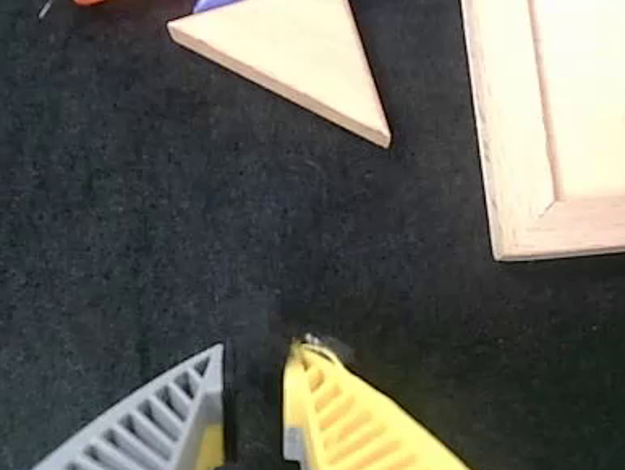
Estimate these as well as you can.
If I drew a straight line from point (136, 320) to point (143, 449), how long would it be? Answer in mm.
=> 45 millimeters.
Checking: how far is point (300, 230) from my camera right now? Answer in mm.
=> 139 millimeters.
is the camera less than 200 millimeters away from point (565, 346)
Yes or no?
=> Yes.
Are the camera and point (161, 188) separated by more than 60 millimeters? Yes or no?
=> Yes.
